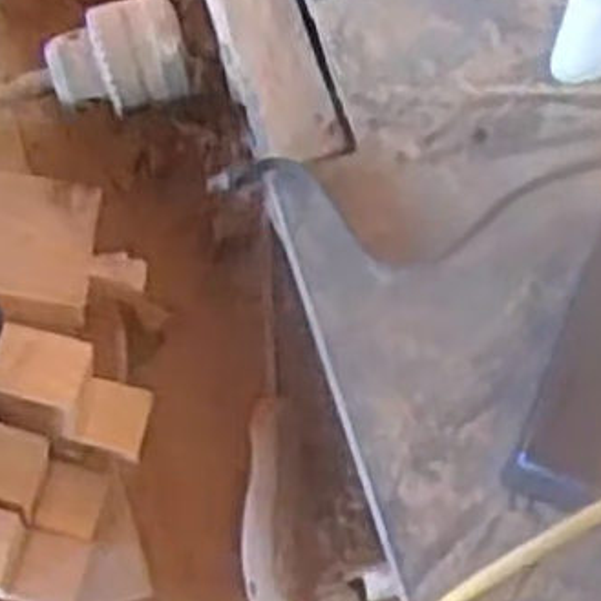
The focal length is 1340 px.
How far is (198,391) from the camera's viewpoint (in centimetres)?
65.7

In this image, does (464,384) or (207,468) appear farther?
(207,468)

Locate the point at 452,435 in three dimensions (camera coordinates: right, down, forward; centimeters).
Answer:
(6.2, 5.6, 55.0)

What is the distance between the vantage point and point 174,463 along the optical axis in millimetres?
646

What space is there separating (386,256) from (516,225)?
2.27 inches

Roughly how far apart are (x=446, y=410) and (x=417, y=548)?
59mm

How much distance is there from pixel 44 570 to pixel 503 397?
0.674ft

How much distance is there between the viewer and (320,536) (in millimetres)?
616

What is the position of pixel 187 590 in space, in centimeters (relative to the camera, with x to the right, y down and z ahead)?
(-5.3, 13.7, 62.6)

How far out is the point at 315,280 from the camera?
576 millimetres

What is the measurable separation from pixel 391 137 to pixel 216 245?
0.12m

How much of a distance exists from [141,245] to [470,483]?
0.21 metres

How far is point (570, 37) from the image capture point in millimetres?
567

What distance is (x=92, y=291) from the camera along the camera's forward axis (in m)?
0.60

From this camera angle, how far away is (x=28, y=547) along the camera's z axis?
55.8cm

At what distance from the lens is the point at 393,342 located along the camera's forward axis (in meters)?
0.56

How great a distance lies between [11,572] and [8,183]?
0.18 meters

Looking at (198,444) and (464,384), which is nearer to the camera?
(464,384)

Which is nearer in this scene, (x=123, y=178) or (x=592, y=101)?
(x=592, y=101)

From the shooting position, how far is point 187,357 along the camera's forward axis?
2.164ft

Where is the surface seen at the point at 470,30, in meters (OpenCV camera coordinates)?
(0.076, -0.121, 0.607)
